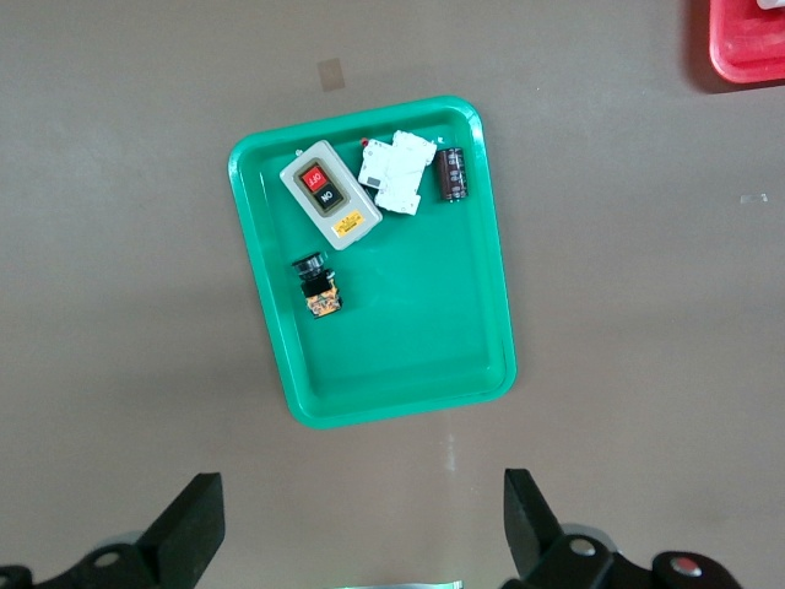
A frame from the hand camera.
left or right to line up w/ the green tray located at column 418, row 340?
right
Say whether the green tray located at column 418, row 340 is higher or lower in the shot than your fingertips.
higher
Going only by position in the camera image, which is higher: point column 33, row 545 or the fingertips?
the fingertips
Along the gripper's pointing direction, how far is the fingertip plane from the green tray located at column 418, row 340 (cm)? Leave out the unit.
39.0
